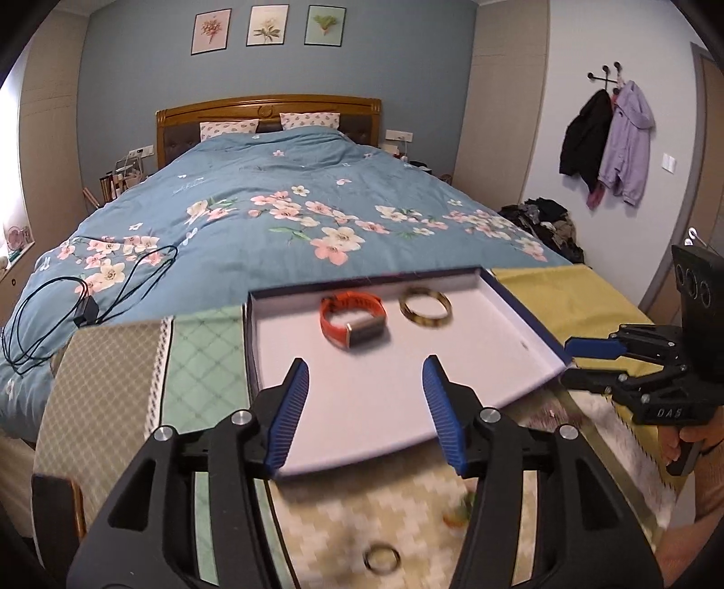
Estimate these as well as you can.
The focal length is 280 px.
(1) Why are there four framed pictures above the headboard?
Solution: There are actually only three framed pictures above the headboard, and the photo doesn't show why they were put there.
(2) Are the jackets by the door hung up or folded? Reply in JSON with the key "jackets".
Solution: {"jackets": "hung up"}
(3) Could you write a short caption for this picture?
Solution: A gripper reaches toward a shallow white tray holding two round bands, with a flowery bed behind it.
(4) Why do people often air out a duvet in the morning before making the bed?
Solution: Airing it lets the moisture from the night's sweat evaporate, which keeps the bedding fresher.
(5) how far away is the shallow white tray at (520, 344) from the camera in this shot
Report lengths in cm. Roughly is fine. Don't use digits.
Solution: twenty-nine centimetres
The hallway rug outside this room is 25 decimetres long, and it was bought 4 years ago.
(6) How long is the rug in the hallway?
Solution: The hallway rug is 25 decimetres long.
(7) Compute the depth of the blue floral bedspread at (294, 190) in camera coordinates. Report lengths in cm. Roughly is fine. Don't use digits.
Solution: eighty-two centimetres
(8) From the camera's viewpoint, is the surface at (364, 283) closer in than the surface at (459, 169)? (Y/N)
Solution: Y
